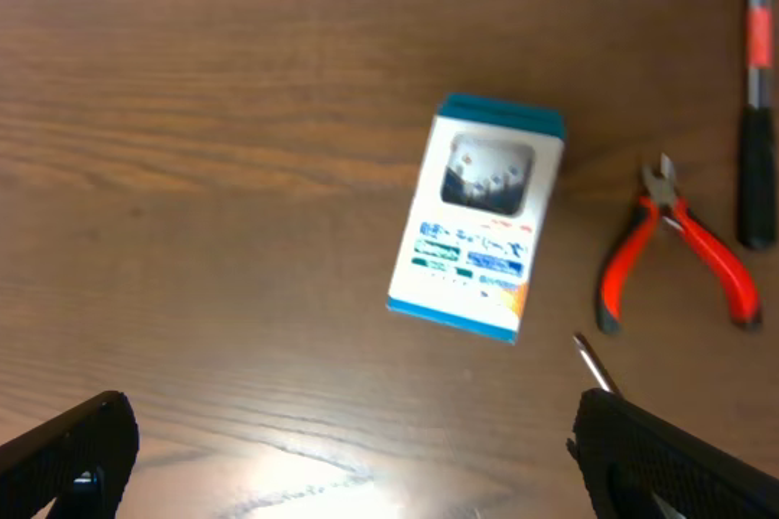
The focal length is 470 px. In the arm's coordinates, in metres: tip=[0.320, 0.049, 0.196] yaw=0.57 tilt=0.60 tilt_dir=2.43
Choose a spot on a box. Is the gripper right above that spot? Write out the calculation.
Box: pixel (492, 156)
Where the gripper would land: (408, 360)
Offset right in the image ≈ 0.052 m
Offset up in the image ≈ 0.122 m
Image right, in the arm's axes = (cos(yaw), sin(yaw)) = (cos(0.57), sin(0.57)) = (0.842, 0.540)
Image up, in the arm's axes = (-sin(yaw), cos(yaw)) = (-0.540, 0.842)
Move = offset right * image right + offset up * image up = 0.052 * (0.842, 0.540) + 0.122 * (-0.540, 0.842) = (-0.022, 0.131) m
Goal = tip + move = (0.320, 0.049) + (-0.022, 0.131) = (0.298, 0.180) m
Distance to move = sqrt((-0.022)^2 + 0.131^2) = 0.133 m
Lined up (within 0.02 m)? 0.133 >= 0.02, so no
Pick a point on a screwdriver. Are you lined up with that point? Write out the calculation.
Screwdriver: pixel (756, 153)
Where the gripper would land: (408, 360)
Offset right in the image ≈ 0.198 m
Offset up in the image ≈ 0.119 m
Image right, in the arm's axes = (cos(yaw), sin(yaw)) = (cos(0.57), sin(0.57)) = (0.842, 0.540)
Image up, in the arm's axes = (-sin(yaw), cos(yaw)) = (-0.540, 0.842)
Move = offset right * image right + offset up * image up = 0.198 * (0.842, 0.540) + 0.119 * (-0.540, 0.842) = (0.102, 0.207) m
Goal = tip + move = (0.320, 0.049) + (0.102, 0.207) = (0.422, 0.256) m
Distance to move = sqrt(0.102^2 + 0.207^2) = 0.231 m
Lined up (within 0.02 m)? 0.231 >= 0.02, so no
